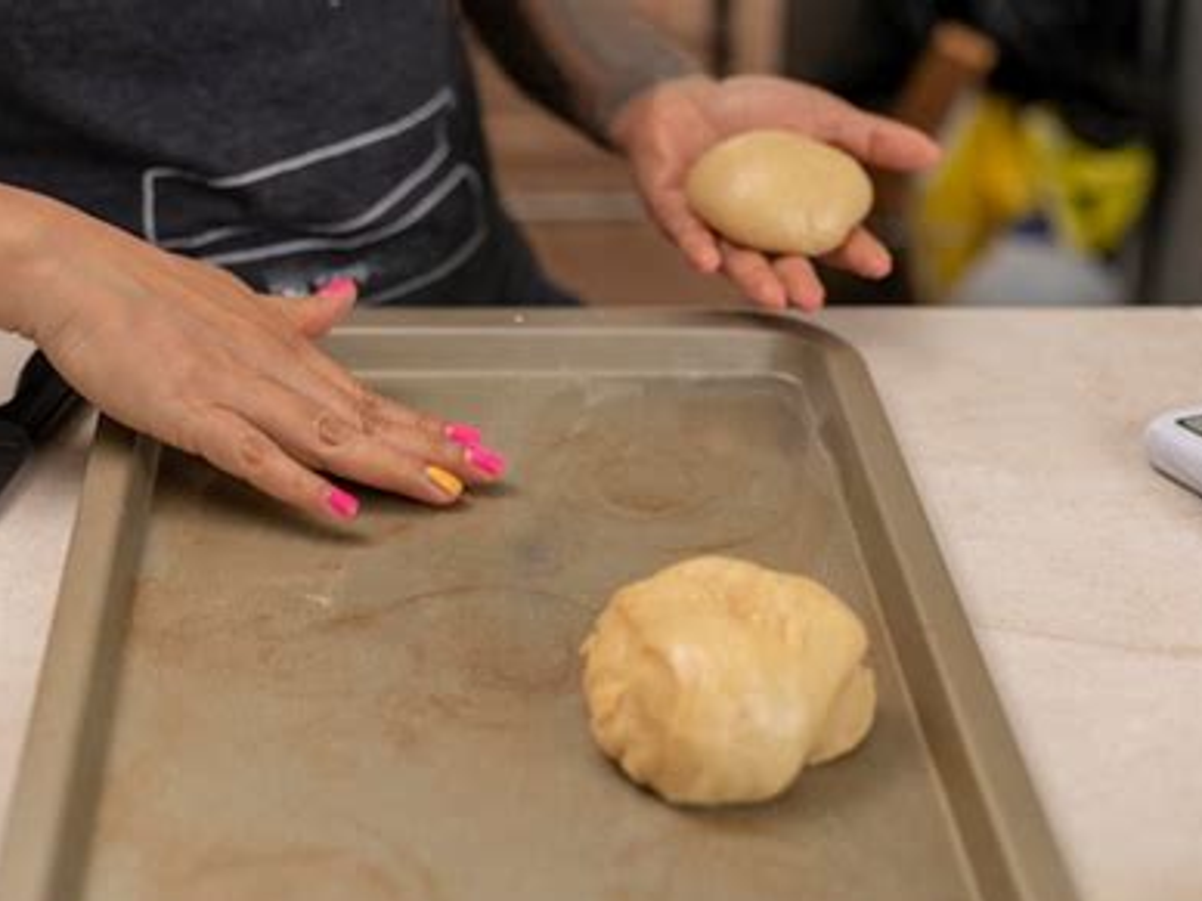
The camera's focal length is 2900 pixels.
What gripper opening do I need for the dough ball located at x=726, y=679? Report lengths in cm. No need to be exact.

Roughly 10 centimetres.

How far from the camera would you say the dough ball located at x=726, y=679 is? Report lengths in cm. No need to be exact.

Depth: 105 centimetres.

